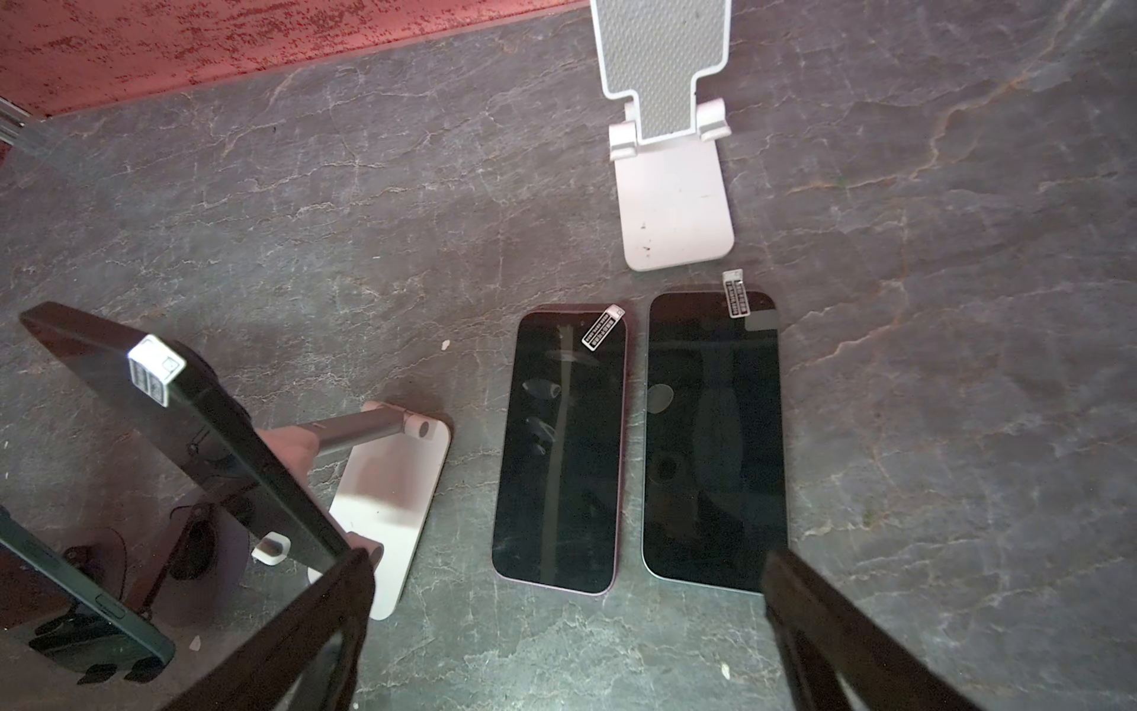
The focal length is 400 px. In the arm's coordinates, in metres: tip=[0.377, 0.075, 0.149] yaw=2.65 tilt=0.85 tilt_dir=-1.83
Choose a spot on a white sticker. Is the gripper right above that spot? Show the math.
White sticker: at (613, 312)
Going straight down, the gripper lands at: (625, 538)
Error right in the image: about -0.001 m
Error up in the image: about 0.120 m
Image right, in the arm's axes = (cos(yaw), sin(yaw)) = (cos(2.65), sin(2.65)) = (-0.882, 0.472)
Image up, in the arm's axes = (-sin(yaw), cos(yaw)) = (-0.472, -0.882)
Move = error right * image right + error up * image up = -0.001 * (-0.882, 0.472) + 0.120 * (-0.472, -0.882) = (-0.056, -0.106) m
Goal = tip + move = (0.377, 0.075) + (-0.056, -0.106) = (0.321, -0.031) m
Length of the move = sqrt((-0.056)^2 + (-0.106)^2) = 0.120 m
Lined up (within 0.02 m)? 0.120 >= 0.02, so no
